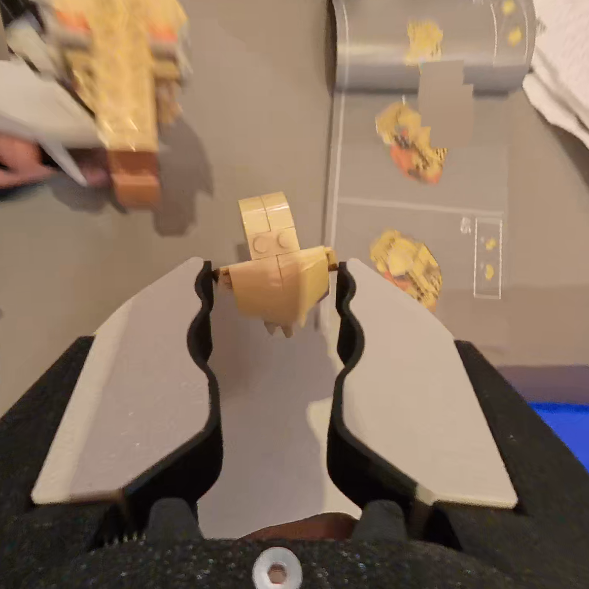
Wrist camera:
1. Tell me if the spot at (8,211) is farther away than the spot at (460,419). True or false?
true
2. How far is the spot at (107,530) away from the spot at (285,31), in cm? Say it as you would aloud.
thirty-five centimetres
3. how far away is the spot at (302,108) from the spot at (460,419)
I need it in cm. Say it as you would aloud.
twenty-eight centimetres
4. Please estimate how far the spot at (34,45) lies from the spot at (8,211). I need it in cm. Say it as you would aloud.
fourteen centimetres
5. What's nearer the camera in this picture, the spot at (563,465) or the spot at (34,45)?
the spot at (563,465)
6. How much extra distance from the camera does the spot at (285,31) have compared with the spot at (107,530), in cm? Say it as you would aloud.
twenty-five centimetres
